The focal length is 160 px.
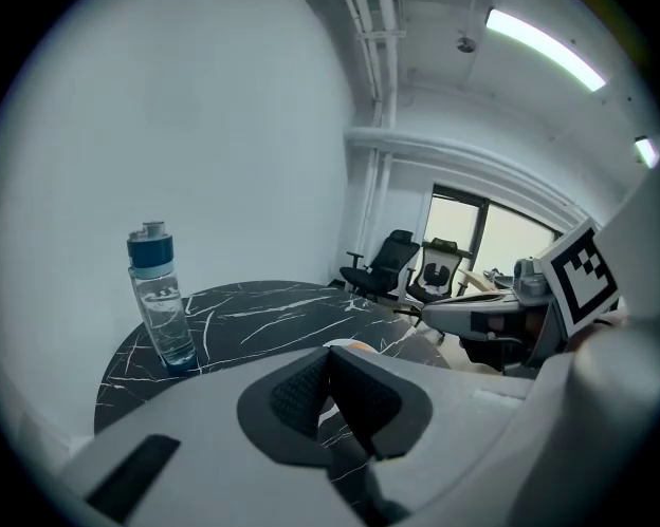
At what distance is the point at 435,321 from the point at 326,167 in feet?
5.143

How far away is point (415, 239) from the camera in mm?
2008

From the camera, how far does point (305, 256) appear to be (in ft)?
4.608

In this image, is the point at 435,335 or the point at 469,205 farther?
the point at 469,205

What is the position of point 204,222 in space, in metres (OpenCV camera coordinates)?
(-0.482, -0.160, 0.513)

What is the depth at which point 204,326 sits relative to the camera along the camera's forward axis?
0.319 metres

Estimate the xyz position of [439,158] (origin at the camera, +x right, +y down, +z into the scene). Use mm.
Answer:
(1299, -1252, 1480)

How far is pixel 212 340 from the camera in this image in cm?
28.8

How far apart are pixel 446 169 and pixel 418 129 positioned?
64.5cm

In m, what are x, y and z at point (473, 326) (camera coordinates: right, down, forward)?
(0.122, 0.054, 0.103)

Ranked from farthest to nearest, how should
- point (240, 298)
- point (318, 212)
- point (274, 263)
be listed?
point (318, 212) > point (274, 263) > point (240, 298)

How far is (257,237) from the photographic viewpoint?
815 millimetres

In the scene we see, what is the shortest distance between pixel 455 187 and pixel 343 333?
250.5 cm

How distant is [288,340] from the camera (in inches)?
13.70

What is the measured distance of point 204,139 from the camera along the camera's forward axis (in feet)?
1.314

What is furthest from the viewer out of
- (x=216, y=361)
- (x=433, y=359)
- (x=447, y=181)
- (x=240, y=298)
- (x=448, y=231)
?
(x=448, y=231)

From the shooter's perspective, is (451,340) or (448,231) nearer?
(451,340)

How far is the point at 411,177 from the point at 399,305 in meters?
1.804

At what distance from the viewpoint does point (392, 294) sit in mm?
2287

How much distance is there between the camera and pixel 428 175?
178.3 centimetres

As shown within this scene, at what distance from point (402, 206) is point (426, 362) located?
6.773 ft

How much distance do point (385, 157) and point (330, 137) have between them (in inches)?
33.48

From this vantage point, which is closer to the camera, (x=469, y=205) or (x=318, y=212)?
(x=318, y=212)
